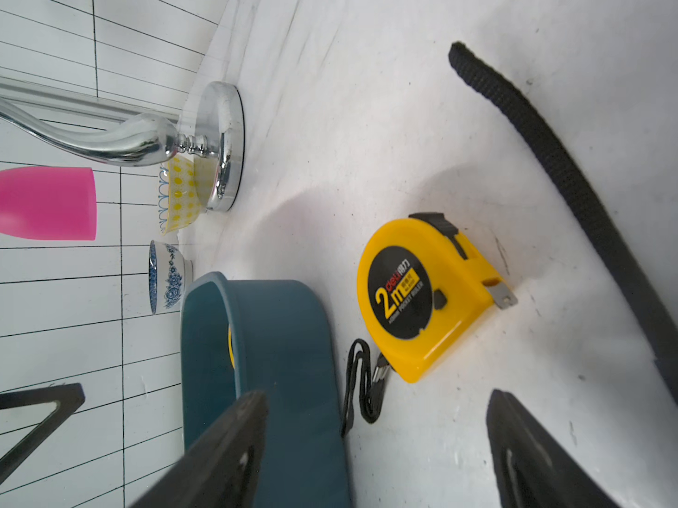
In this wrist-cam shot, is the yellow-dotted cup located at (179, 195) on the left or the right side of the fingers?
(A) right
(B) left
B
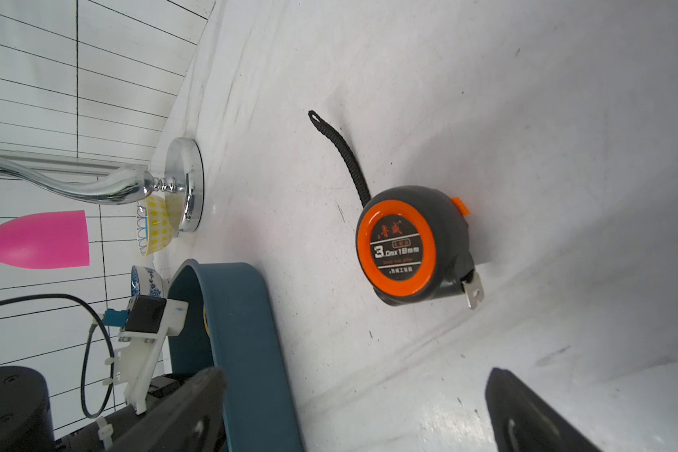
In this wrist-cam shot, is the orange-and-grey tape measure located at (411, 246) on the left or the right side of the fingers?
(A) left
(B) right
B
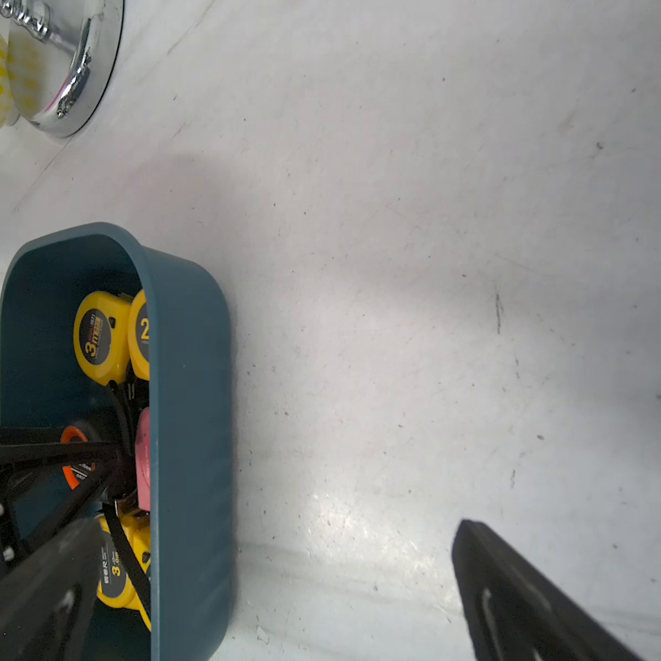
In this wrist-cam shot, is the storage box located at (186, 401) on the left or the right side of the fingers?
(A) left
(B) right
A
